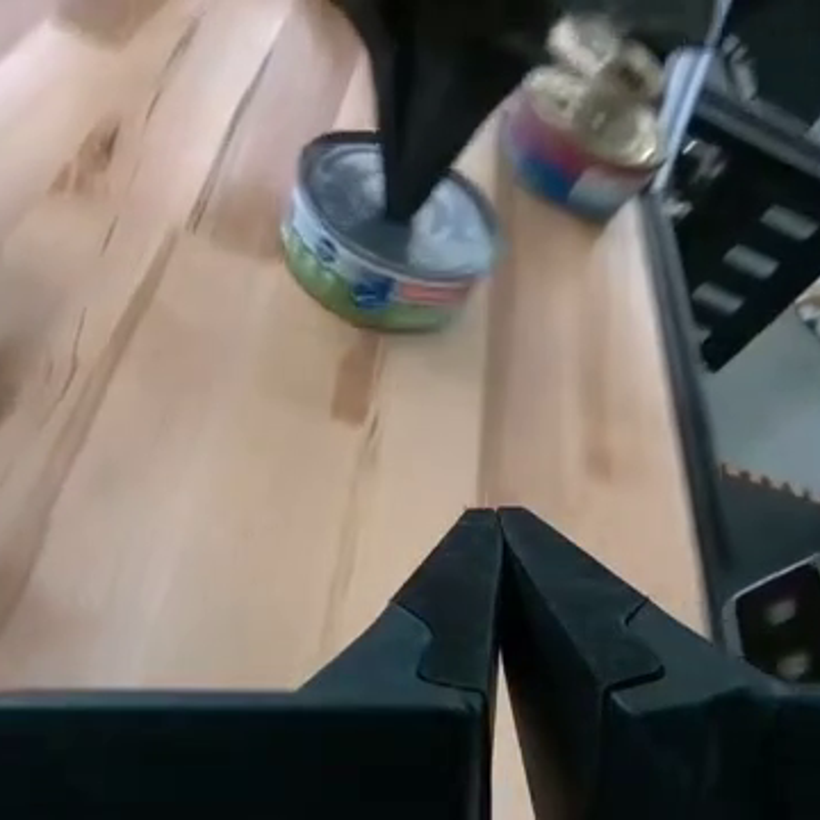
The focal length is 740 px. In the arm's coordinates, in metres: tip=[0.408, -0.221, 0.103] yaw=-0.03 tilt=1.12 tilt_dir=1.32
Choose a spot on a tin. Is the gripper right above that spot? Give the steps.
Tin: pixel (392, 274)
Going straight down, the gripper lands at: (301, 755)
Offset right in the image ≈ 0.005 m
Offset up in the image ≈ 0.156 m
Image right, in the arm's axes = (cos(yaw), sin(yaw)) = (cos(-0.03), sin(-0.03)) = (1.000, -0.030)
Image up, in the arm's axes = (-sin(yaw), cos(yaw)) = (0.030, 1.000)
Move = offset right × image right + offset up × image up = 0.005 × (1.000, -0.030) + 0.156 × (0.030, 1.000) = (0.010, 0.156) m
Target = tip + move = (0.408, -0.221) + (0.010, 0.156) = (0.418, -0.065) m
Length of the move = √(0.010² + 0.156²) = 0.156 m
Lined up (within 0.02 m)? 0.156 ≥ 0.02, so no
